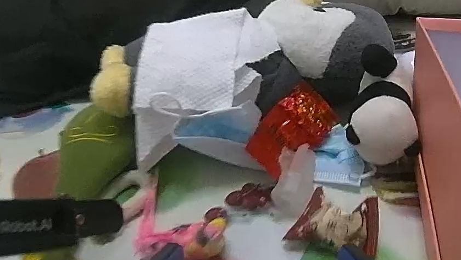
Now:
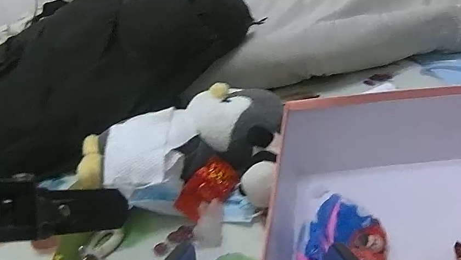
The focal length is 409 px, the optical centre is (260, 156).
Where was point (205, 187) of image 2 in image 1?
[289, 127]
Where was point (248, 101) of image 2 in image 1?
[350, 15]
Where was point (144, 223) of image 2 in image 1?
[192, 174]
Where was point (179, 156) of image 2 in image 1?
[255, 76]
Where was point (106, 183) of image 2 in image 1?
[138, 106]
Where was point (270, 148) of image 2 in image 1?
[392, 78]
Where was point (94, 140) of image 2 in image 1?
[118, 50]
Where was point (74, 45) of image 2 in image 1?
out of view
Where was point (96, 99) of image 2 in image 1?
[127, 2]
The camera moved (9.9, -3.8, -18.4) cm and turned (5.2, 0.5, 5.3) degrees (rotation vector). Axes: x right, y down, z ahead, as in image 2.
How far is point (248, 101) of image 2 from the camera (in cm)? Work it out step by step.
Match in image 1: (350, 15)
Lens distortion: too large to triangulate
Estimated depth ≈ 60.7 cm
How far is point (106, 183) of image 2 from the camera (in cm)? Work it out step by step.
Match in image 1: (138, 106)
Lens distortion: too large to triangulate
Estimated depth ≈ 52.2 cm
